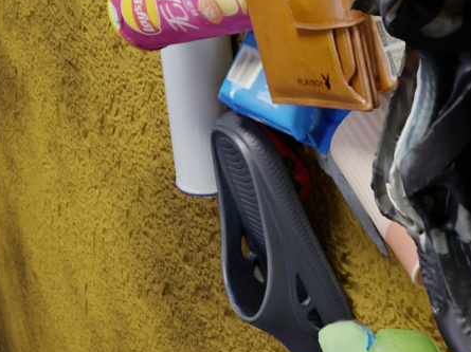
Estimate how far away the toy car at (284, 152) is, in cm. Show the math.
Opposite edges: (254, 121), (303, 201)
Real size: about 8.2 cm
Apparent size = sqrt((303 - 254)^2 + (201 - 121)^2) = 94 px
Focal length: about 970 px
Distance from the camera = focal length * real size / apparent size = 970 * 8.2 / 94 = 84.6 cm
